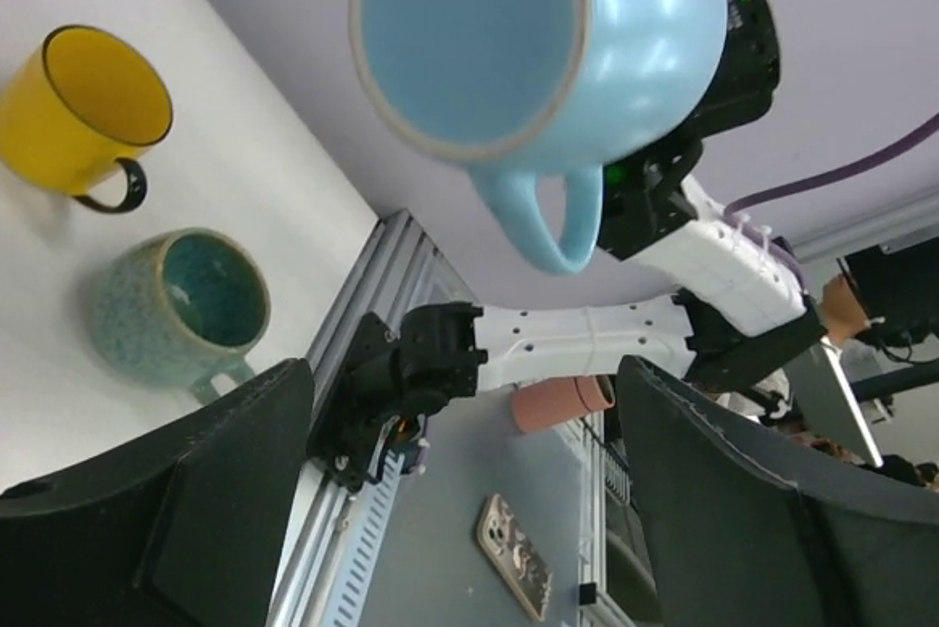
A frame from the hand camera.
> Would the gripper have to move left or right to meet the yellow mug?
Left.
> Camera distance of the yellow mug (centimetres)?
40.1 cm.
